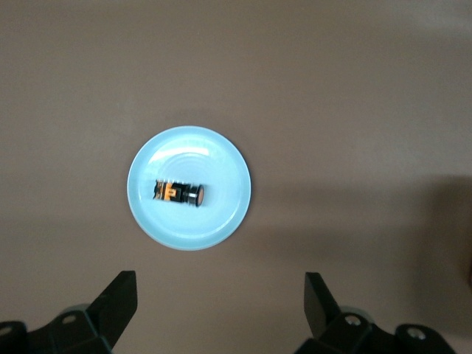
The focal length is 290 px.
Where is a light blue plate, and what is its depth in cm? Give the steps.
Position in the image: (194, 155)
Endpoints: (127, 188), (250, 188)
Apparent span = 250 - 127 = 123 px
True span ≈ 18.7 cm
Distance = focal length * true span / apparent span = 290 * 18.7 / 123 = 44.1 cm
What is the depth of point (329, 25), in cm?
43.8
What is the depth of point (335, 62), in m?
0.44
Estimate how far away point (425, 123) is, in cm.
44.4
